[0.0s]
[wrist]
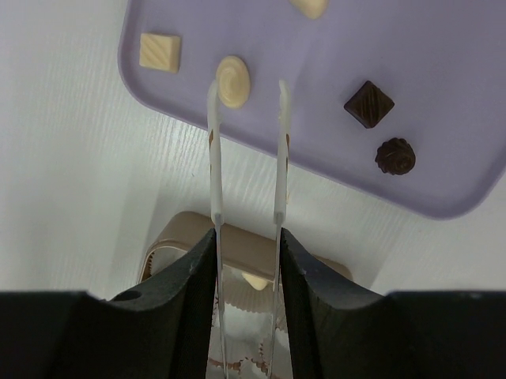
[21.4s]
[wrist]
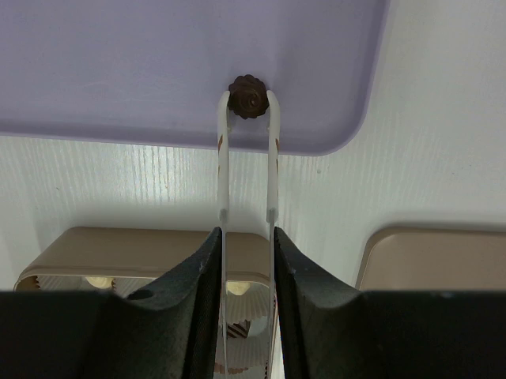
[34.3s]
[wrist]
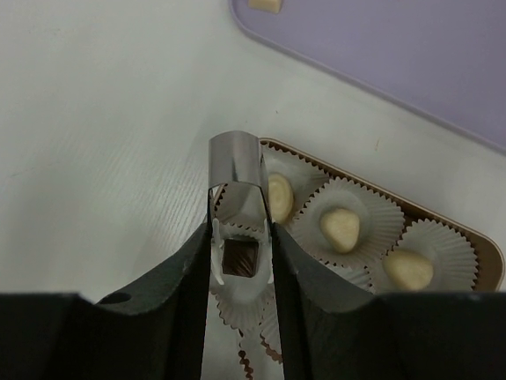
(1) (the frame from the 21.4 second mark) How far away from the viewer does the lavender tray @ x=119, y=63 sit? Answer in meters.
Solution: Looks like 0.206 metres.
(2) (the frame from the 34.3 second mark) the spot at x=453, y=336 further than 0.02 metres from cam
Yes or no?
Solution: yes
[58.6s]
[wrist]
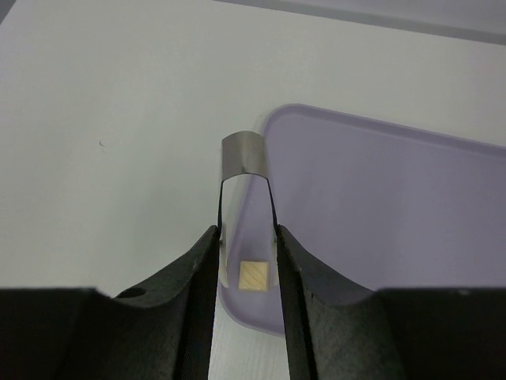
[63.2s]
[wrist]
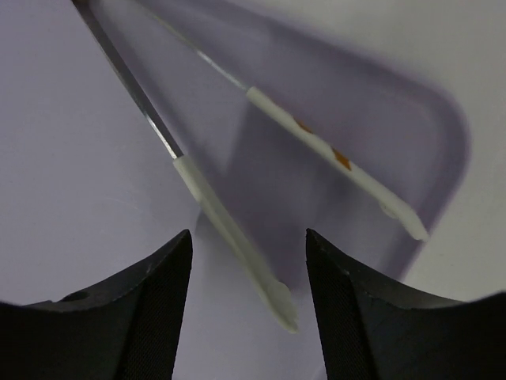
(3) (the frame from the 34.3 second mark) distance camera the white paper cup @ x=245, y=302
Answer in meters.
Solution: Around 0.264 metres.
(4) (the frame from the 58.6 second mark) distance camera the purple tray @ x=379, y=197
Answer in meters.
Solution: The depth is 0.296 metres.
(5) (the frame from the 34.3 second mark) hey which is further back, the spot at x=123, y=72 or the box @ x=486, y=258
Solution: That would be the spot at x=123, y=72.
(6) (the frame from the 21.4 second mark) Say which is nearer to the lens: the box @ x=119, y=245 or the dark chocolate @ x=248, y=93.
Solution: That's the dark chocolate.
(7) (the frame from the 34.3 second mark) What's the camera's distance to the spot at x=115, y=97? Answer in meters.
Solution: About 0.287 metres from the camera.
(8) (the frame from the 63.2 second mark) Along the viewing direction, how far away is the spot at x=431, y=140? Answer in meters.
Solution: The camera is 0.142 metres from the spot at x=431, y=140.
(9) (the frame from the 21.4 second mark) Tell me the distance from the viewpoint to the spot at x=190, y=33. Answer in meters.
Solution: It's 0.201 metres away.
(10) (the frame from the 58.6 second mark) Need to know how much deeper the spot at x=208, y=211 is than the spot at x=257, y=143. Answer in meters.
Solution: Something like 0.153 metres.
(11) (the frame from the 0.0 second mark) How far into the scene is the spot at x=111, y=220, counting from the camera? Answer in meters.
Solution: Around 0.291 metres.
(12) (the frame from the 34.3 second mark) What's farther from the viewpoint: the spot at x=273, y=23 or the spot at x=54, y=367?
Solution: The spot at x=273, y=23 is deeper.
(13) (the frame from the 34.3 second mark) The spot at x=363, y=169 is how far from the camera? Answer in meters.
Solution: Close to 0.278 metres.
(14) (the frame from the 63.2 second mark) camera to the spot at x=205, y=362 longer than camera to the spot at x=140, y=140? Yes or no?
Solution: yes
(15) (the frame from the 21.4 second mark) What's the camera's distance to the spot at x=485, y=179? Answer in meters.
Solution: Close to 0.249 metres.
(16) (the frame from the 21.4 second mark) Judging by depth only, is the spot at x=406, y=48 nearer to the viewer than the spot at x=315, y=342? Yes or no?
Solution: no
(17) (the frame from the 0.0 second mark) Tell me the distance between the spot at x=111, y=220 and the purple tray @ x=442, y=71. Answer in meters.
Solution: Best guess: 0.305 metres.
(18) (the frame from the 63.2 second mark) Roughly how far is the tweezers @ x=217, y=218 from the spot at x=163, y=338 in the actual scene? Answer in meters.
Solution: Just about 0.064 metres.
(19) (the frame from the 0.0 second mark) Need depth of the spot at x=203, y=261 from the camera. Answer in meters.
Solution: The spot at x=203, y=261 sits about 0.103 metres away.
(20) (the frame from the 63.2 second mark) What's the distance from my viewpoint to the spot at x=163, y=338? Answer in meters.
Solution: It's roughly 0.099 metres from the lens.
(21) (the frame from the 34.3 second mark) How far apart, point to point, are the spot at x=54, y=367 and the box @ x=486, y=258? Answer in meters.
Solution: The distance is about 0.261 metres.
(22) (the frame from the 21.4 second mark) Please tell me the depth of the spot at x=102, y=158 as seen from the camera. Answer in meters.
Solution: I'd estimate 0.233 metres.
